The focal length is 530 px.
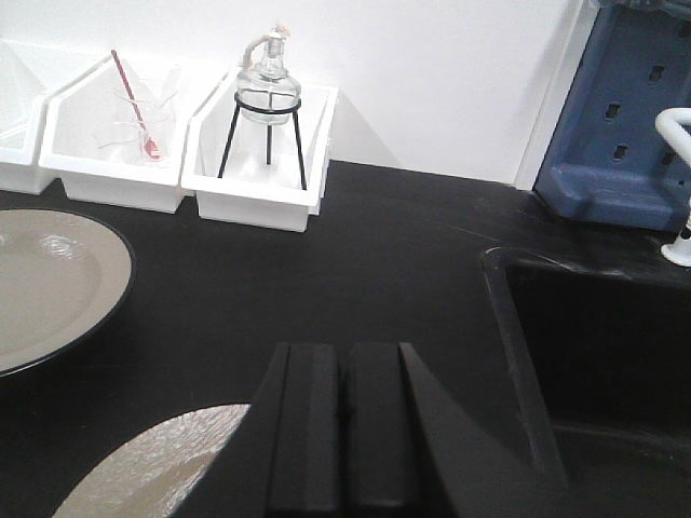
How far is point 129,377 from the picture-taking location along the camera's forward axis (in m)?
0.45

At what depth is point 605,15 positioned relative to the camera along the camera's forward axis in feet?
2.18

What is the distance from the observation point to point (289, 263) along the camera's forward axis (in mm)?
598

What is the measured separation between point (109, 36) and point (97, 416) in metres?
0.55

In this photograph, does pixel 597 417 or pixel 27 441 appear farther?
pixel 597 417

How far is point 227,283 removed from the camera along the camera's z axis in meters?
0.56

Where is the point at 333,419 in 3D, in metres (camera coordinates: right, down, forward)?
(-0.002, 0.030, 0.091)

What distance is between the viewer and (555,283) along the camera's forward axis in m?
0.67

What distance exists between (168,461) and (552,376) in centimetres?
56.6

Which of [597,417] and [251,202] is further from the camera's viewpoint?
[597,417]

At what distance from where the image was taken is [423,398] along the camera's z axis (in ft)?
0.31

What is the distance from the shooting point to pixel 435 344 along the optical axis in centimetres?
52.2

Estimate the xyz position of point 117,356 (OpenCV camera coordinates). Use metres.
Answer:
(-0.194, 0.097, 0.464)

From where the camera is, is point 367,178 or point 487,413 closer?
point 487,413

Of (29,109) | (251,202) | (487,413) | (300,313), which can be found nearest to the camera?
(487,413)

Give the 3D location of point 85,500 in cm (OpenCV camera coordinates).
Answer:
(-15.1, 15.0, 31.7)

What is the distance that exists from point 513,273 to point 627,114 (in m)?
0.28

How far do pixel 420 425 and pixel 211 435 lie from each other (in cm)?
30.9

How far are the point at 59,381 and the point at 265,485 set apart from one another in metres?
0.43

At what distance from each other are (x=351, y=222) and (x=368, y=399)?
1.925 feet

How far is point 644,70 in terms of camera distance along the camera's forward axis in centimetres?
69.5

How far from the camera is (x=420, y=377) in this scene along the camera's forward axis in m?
0.10

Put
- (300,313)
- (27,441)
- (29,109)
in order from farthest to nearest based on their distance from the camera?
(29,109), (300,313), (27,441)
